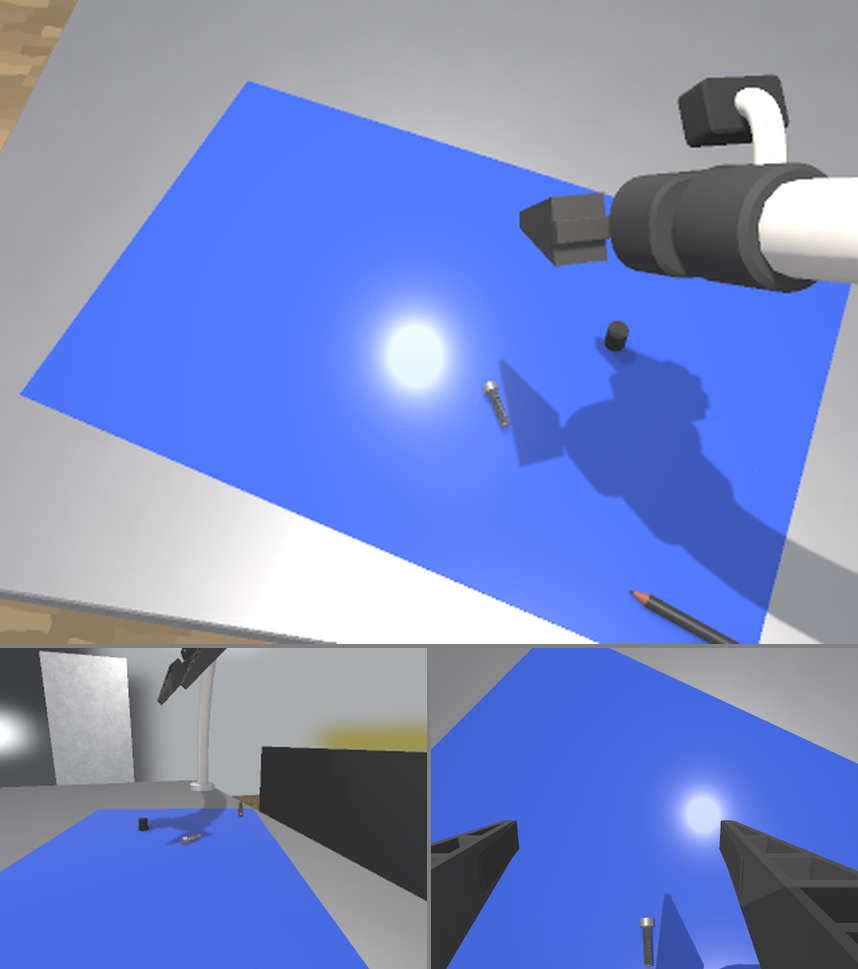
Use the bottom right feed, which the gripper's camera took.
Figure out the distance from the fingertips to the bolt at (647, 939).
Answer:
23.6 centimetres away.
